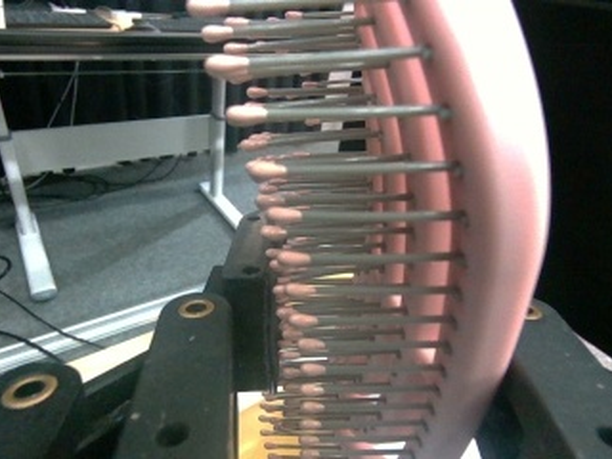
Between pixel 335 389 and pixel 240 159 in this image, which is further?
pixel 240 159

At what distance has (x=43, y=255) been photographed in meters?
1.36

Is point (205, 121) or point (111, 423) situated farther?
point (205, 121)

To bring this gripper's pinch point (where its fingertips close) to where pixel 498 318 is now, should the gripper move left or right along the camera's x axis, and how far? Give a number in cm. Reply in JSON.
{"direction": "right", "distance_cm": 2.0}

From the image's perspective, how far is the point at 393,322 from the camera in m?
0.07

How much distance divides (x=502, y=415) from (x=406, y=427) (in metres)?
0.02

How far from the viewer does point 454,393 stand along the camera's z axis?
0.220 feet

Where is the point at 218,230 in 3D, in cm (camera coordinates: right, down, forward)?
(-35.6, 0.4, 169.0)

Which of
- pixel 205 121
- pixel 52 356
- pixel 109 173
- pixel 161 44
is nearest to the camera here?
pixel 161 44

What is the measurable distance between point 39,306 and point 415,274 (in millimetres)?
1439

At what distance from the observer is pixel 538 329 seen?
71 mm

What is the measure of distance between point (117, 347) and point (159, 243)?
3.923ft

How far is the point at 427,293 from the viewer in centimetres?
6.2

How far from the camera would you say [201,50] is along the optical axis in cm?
99.9

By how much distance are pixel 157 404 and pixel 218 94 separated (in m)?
1.65

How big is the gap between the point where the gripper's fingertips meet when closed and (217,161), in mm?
1698

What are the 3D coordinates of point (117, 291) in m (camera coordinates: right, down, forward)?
(-0.610, 0.201, 1.326)

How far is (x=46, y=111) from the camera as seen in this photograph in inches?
59.70

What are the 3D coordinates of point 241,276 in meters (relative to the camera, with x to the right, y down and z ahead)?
(-0.013, 0.009, 0.082)

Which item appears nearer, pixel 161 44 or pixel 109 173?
pixel 161 44

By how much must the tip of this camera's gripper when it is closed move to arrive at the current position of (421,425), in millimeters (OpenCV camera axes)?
(14, 27, -40)

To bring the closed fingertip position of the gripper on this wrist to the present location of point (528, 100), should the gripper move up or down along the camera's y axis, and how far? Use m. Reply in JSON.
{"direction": "up", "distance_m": 0.023}

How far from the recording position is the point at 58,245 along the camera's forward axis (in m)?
1.47

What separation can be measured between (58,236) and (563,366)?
5.700 ft

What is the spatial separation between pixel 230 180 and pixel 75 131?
786 mm

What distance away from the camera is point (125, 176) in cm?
194.9

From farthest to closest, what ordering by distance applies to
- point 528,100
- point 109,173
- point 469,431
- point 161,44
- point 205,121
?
point 109,173, point 205,121, point 161,44, point 469,431, point 528,100
